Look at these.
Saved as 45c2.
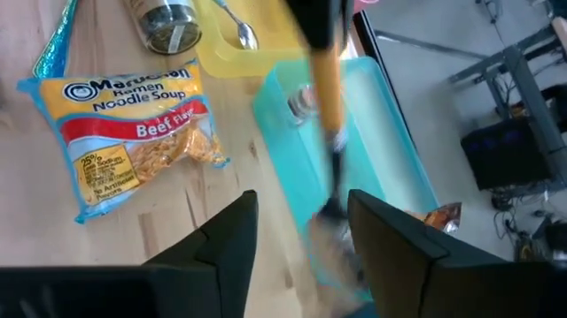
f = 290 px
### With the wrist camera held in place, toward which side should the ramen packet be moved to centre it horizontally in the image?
right

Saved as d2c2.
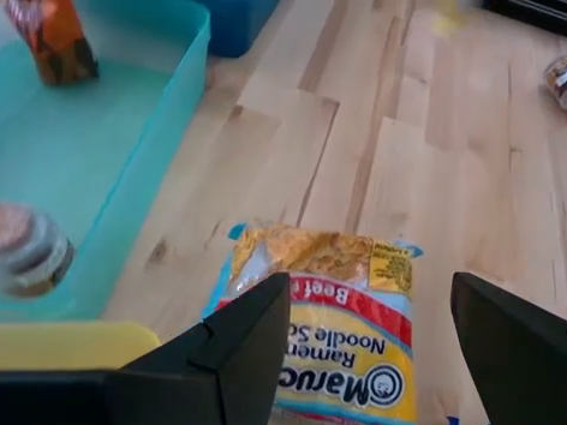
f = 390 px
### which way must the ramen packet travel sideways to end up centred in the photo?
right

